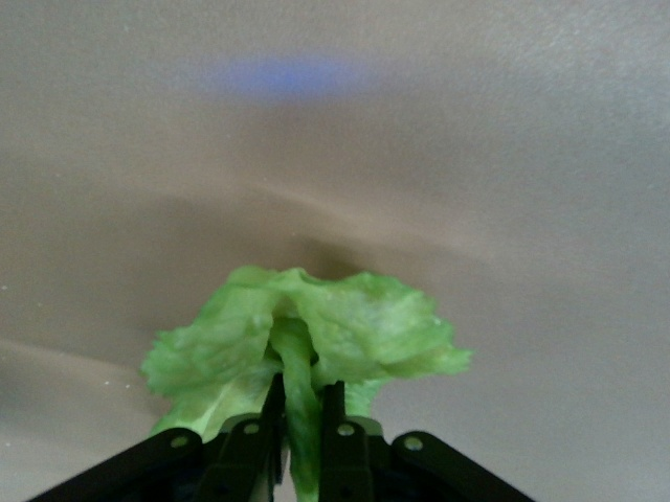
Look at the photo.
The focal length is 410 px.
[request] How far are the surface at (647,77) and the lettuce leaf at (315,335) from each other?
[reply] approx. 11.2 cm
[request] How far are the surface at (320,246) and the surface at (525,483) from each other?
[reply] approx. 16.3 cm
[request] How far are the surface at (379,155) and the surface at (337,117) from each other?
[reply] approx. 1.6 cm
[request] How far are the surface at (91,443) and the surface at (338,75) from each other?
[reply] approx. 19.3 cm
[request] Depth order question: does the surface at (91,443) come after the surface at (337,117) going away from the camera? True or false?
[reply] true
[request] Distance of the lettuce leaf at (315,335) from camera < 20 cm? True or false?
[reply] true
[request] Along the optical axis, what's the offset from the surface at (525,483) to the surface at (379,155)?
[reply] approx. -8.0 cm
